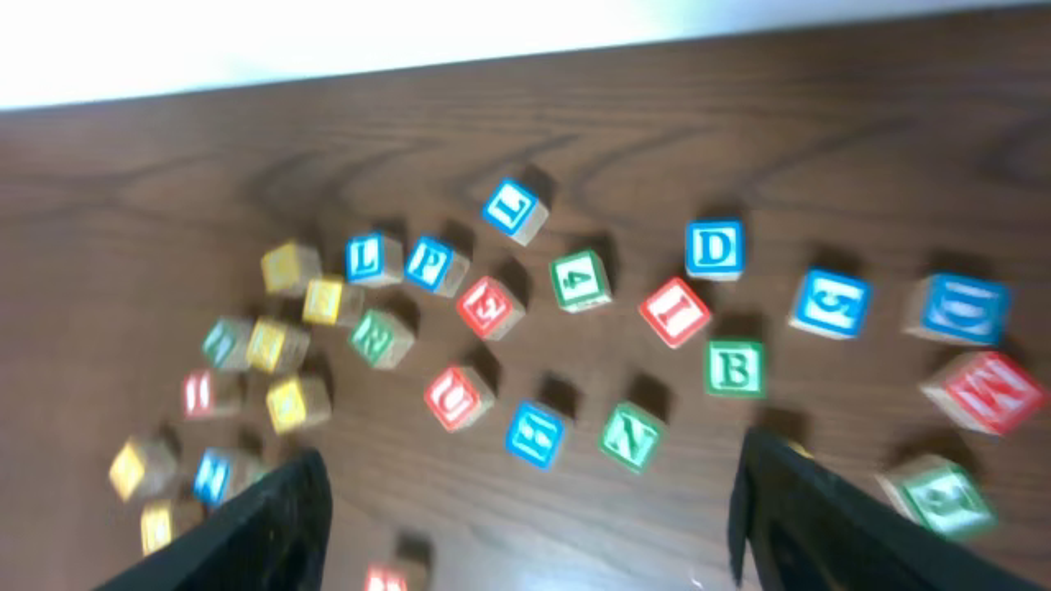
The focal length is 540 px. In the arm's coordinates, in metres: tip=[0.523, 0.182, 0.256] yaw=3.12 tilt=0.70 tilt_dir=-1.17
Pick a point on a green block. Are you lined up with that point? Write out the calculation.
Green block: at (633, 432)
Going straight down, the gripper lands at: (650, 429)
Gap right in the picture ≈ -0.010 m
Gap up in the picture ≈ -0.002 m
Picture right, in the arm's axes = (cos(yaw), sin(yaw)) = (cos(3.12), sin(3.12)) = (-1.000, 0.022)
Picture up, in the arm's axes = (-sin(yaw), cos(yaw)) = (-0.022, -1.000)
Move = gap right · picture right + gap up · picture up = -0.010 · (-1.000, 0.022) + (-0.002) · (-0.022, -1.000) = (0.010, 0.002) m
Target = tip + move = (0.523, 0.182) + (0.010, 0.002) = (0.533, 0.184) m
Distance to move = √(0.010² + 0.002²) = 0.010 m
Lined up (within 0.02 m)? 0.010 < 0.02, so yes
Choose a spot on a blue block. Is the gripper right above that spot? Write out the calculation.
Blue block: at (537, 427)
Going straight down, the gripper lands at: (650, 429)
Gap right in the picture ≈ -0.068 m
Gap up in the picture ≈ 0.000 m
Picture right, in the arm's axes = (cos(yaw), sin(yaw)) = (cos(3.12), sin(3.12)) = (-1.000, 0.022)
Picture up, in the arm's axes = (-sin(yaw), cos(yaw)) = (-0.022, -1.000)
Move = gap right · picture right + gap up · picture up = -0.068 · (-1.000, 0.022) + 0.000 · (-0.022, -1.000) = (0.068, -0.001) m
Target = tip + move = (0.523, 0.182) + (0.068, -0.001) = (0.591, 0.181) m
Distance to move = √(0.068² + (-0.001)²) = 0.068 m
Lined up (within 0.02 m)? 0.068 ≥ 0.02, so no
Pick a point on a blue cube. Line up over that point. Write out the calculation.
Blue cube: at (713, 235)
Going straight down, the gripper lands at: (650, 429)
Gap right in the picture ≈ 0.041 m
Gap up in the picture ≈ 0.110 m
Picture right, in the arm's axes = (cos(yaw), sin(yaw)) = (cos(3.12), sin(3.12)) = (-1.000, 0.022)
Picture up, in the arm's axes = (-sin(yaw), cos(yaw)) = (-0.022, -1.000)
Move = gap right · picture right + gap up · picture up = 0.041 · (-1.000, 0.022) + 0.110 · (-0.022, -1.000) = (-0.043, -0.109) m
Target = tip + move = (0.523, 0.182) + (-0.043, -0.109) = (0.480, 0.073) m
Distance to move = √((-0.043)² + (-0.109)²) = 0.117 m
Lined up before moving (within 0.02 m)? 0.117 ≥ 0.02, so no
